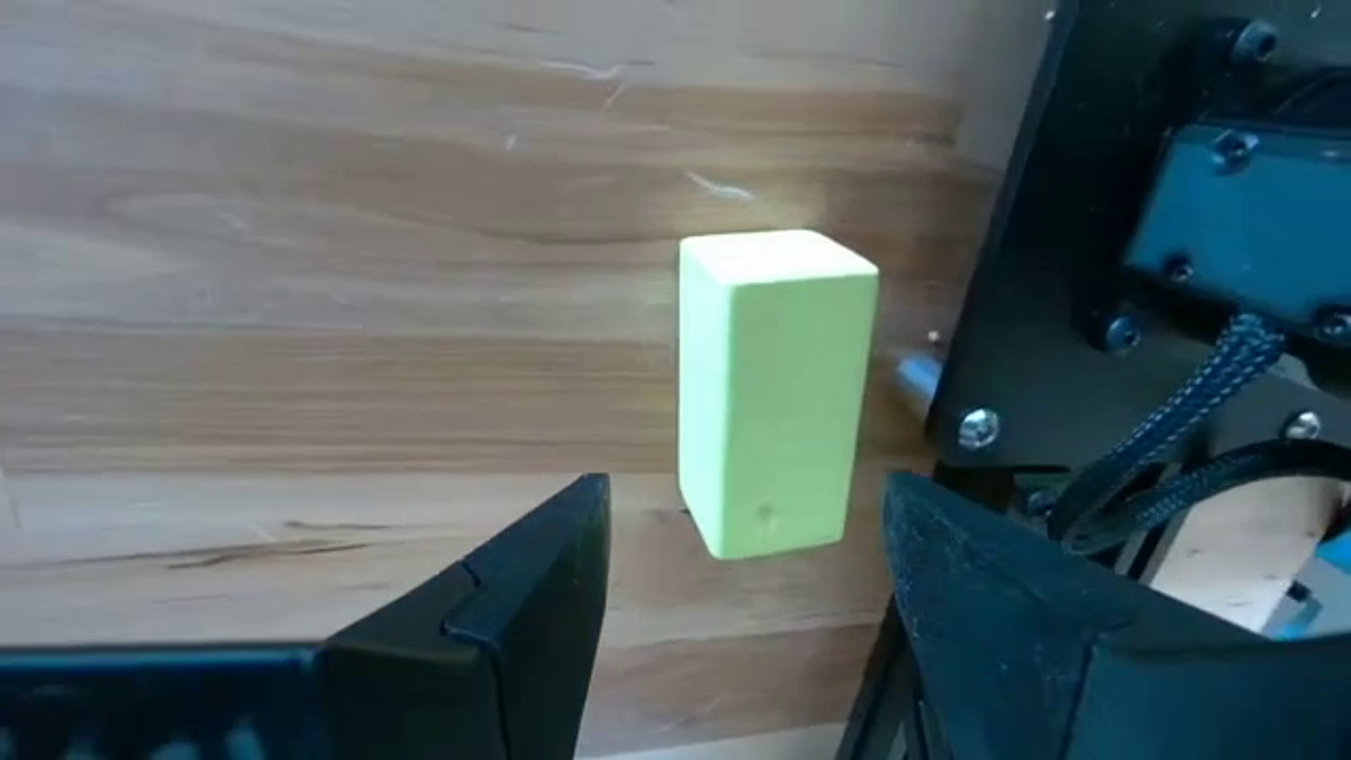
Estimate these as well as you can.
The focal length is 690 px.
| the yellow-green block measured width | 1.5 in. |
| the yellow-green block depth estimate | 4.7 in. |
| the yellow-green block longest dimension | 2.6 in. |
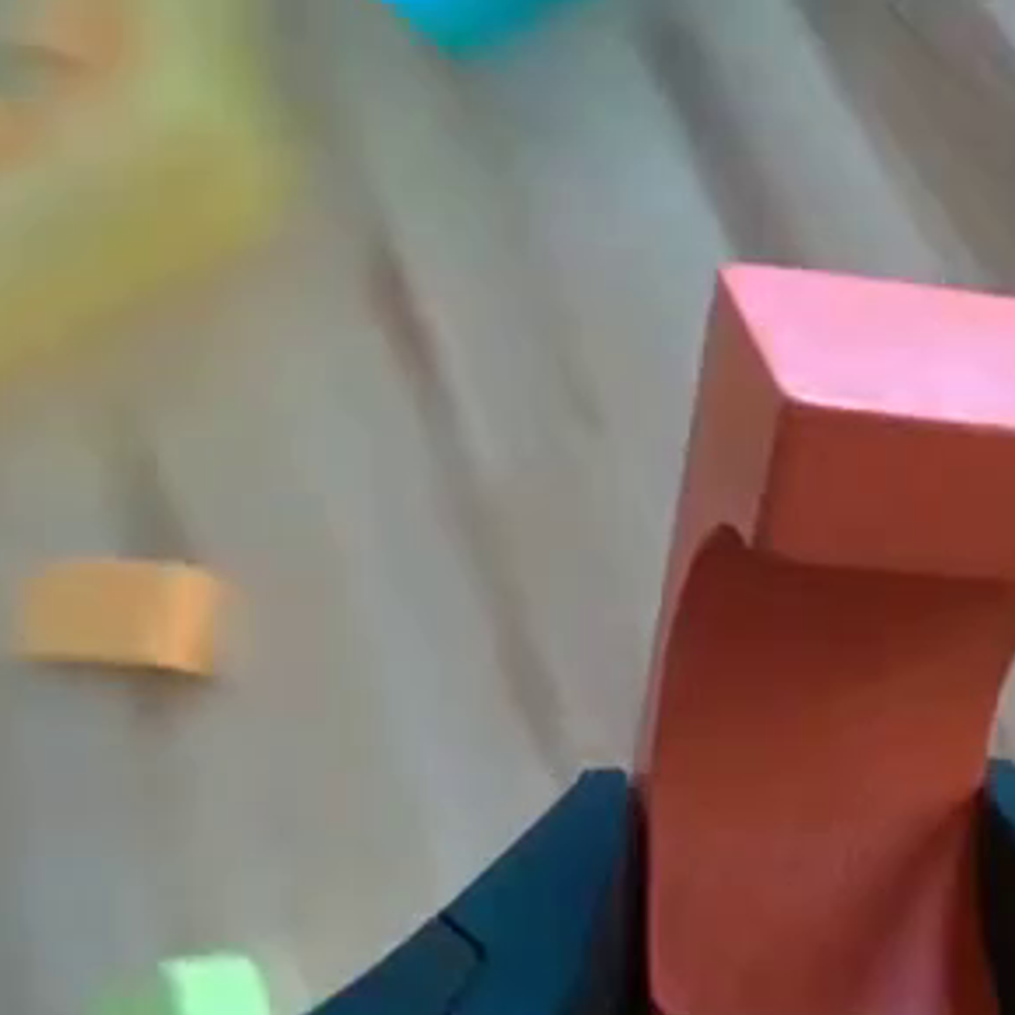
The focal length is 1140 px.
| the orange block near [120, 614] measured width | 1.2 in. |
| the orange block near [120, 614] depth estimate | 12.9 in. |
